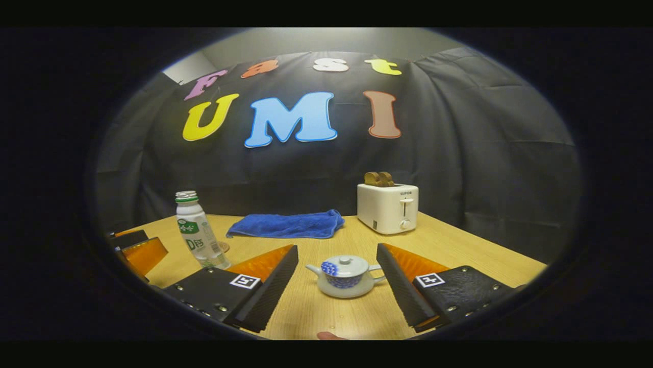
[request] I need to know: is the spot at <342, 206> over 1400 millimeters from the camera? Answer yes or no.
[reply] No
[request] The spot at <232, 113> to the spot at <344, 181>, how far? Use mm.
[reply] Roughly 644 millimeters
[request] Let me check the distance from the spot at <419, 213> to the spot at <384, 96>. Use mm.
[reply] Roughly 649 millimeters
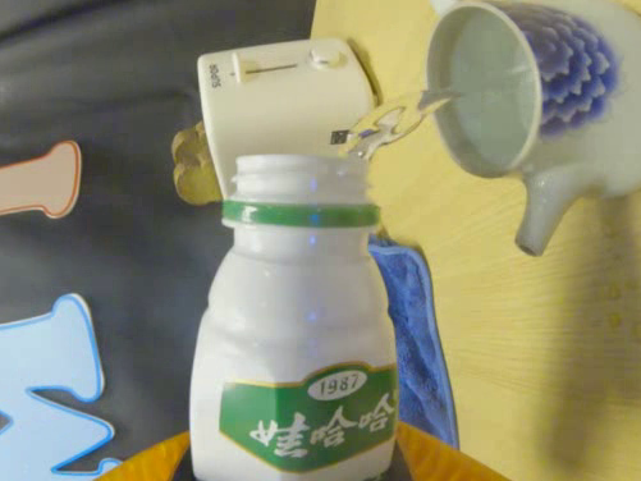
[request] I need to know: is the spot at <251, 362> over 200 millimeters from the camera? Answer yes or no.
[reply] No
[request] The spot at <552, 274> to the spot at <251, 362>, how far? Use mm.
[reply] Roughly 178 millimeters
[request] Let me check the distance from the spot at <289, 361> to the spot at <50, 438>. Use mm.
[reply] Roughly 600 millimeters
